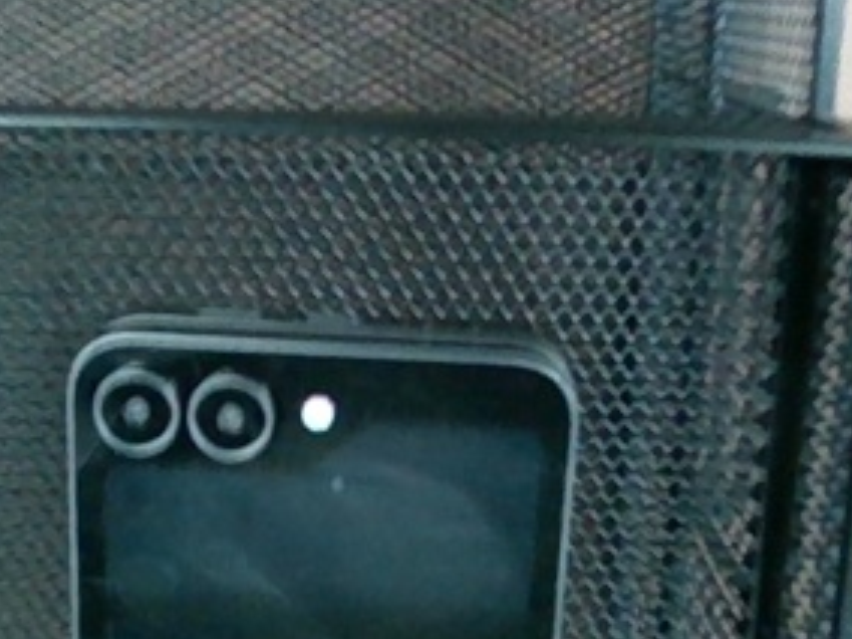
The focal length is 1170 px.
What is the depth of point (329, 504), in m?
0.17
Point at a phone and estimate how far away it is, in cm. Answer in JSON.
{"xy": [326, 510], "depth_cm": 16.6}
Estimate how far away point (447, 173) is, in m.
0.29
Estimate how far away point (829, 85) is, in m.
0.17
